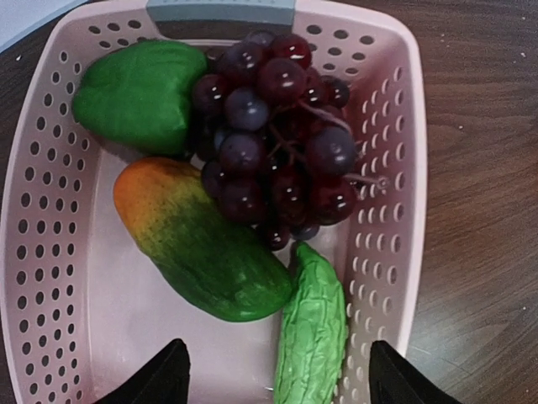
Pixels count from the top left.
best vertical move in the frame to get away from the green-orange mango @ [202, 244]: down
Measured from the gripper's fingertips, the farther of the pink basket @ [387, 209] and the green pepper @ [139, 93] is the green pepper.
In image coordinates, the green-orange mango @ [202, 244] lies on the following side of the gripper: left.
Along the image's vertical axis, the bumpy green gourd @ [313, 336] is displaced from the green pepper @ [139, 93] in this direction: down.
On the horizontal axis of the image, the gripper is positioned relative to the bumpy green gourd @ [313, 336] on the left.
